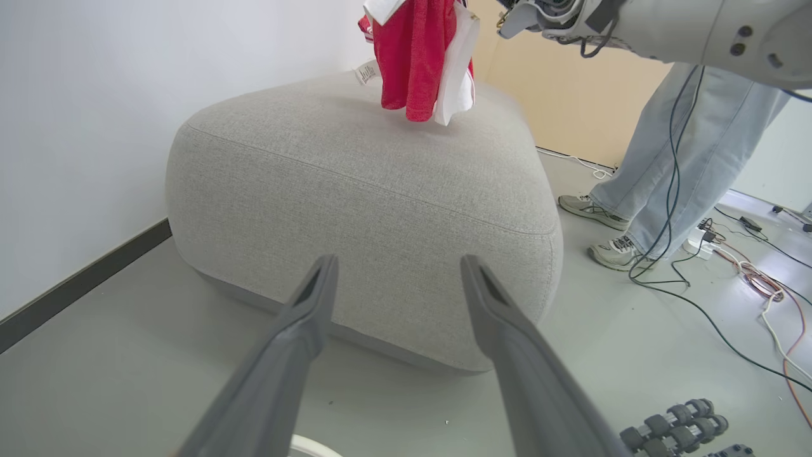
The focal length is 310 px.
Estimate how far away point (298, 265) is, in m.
0.40
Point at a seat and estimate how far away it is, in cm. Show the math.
Position in the image: (355, 165)
Edge pixels: (167, 165), (562, 249)
Size in the image = sqrt((562 - 167)^2 + (249 - 165)^2) = 404 px
Real size ≈ 51.5 cm
Distance = focal length * real size / size in the image = 310 * 51.5 / 404 = 39.5 cm
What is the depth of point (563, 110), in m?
1.74
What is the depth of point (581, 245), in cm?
104.1
